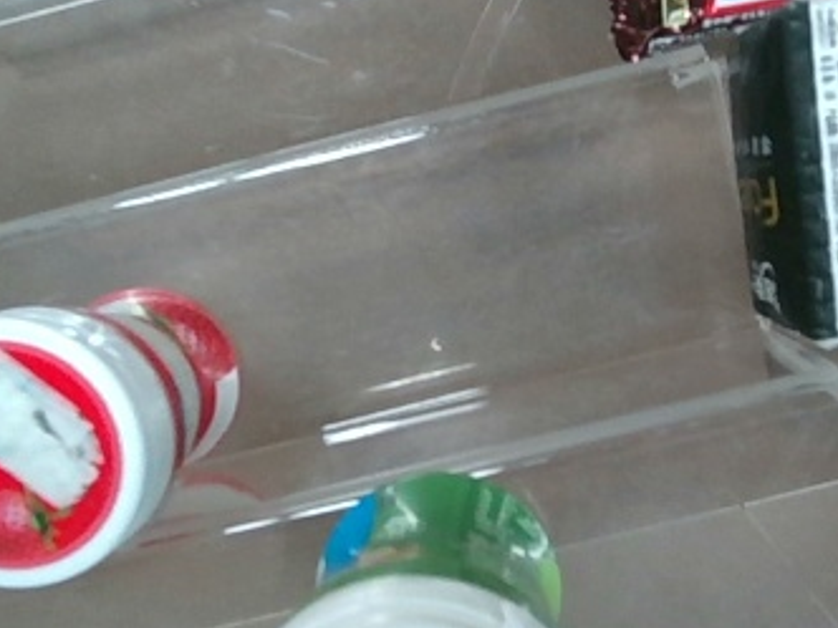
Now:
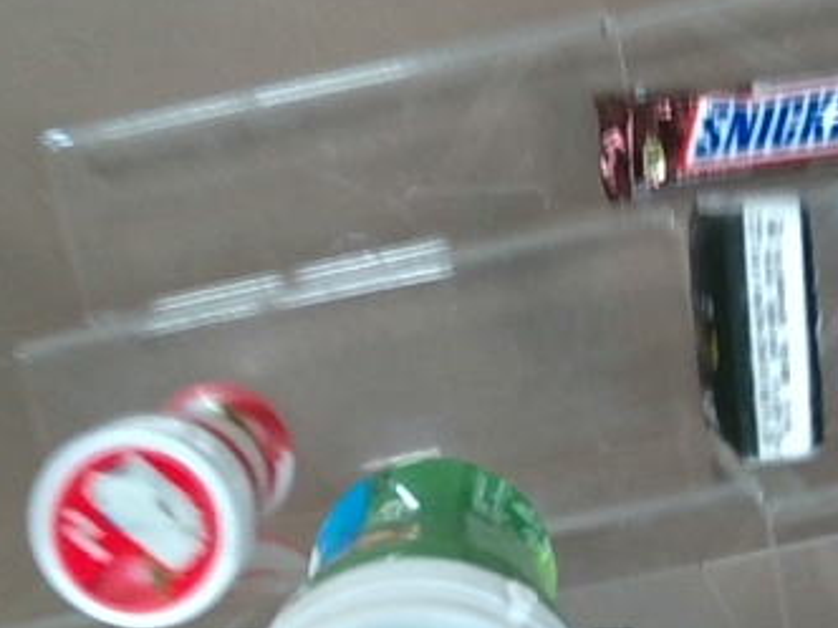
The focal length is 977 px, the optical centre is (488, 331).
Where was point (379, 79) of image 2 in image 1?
out of view
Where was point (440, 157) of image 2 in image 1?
[415, 21]
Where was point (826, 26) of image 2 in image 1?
out of view
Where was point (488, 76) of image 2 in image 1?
out of view
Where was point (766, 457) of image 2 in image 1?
out of view
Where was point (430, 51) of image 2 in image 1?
out of view
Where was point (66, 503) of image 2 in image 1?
out of view
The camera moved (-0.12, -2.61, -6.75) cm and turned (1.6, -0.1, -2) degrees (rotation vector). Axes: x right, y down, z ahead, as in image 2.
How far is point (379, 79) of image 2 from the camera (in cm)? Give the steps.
Match in image 1: out of view, so can't triangulate
Estimated depth ≈ 40.8 cm
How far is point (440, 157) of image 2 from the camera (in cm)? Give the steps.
Match in image 1: (415, 21)
Lens distortion: small
With the camera's turn undone = (415, 21) rotated by (-1.6, 0.1, 2) degrees = (428, 49)
Disparity in y = 49 − 157 = -108 px
Pixels from centre = 49 − 331 = -282 px
Depth = (focal length × move down − pixels from centre × move ahead) ÷ disparity = (977 × (-2.61) − (-282) × (-6.75)) ÷ (-108) = (-2549.97 − 1903.5) ÷ (-108) = -4453.47 ÷ (-108) = 41.2 cm
